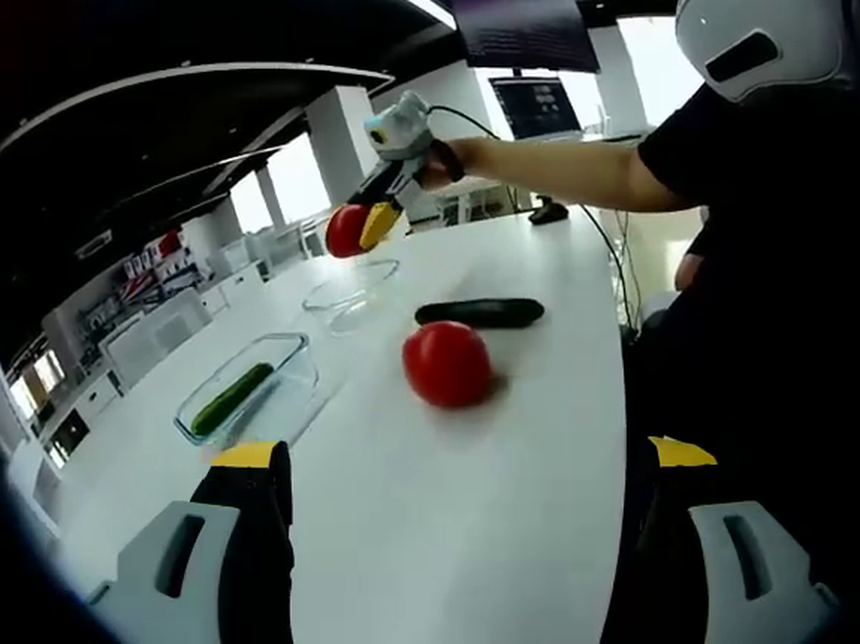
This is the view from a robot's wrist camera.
Q: If the monitor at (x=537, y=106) started tipping sideways toward the dark cucumber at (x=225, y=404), which side of the monitor, right or left as the camera sees it, would need a brace?
A: left
Q: If the dark cucumber and the red tomato at (x=447, y=368) traded places in a tray, with the red tomato at (x=447, y=368) moving to where the dark cucumber is, which way in the image would the red tomato at (x=447, y=368) move, left or right?
A: left
Q: In a re-render with exponential distance fog, which would show weaker contrast, the red tomato at (x=447, y=368) or the monitor?
A: the monitor
